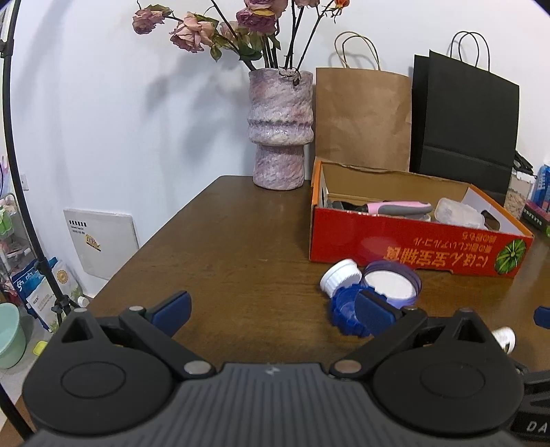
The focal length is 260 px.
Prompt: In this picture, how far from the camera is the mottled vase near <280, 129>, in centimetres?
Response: Approximately 45.0 centimetres.

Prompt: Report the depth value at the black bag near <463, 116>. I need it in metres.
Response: Approximately 0.375 metres.

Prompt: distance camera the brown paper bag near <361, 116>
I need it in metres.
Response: Approximately 0.466 metres.

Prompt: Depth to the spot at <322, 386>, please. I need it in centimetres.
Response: Approximately 5.2 centimetres.

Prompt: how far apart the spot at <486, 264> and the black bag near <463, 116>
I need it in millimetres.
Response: Approximately 316 millimetres.

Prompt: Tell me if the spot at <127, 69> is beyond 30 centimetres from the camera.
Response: Yes.

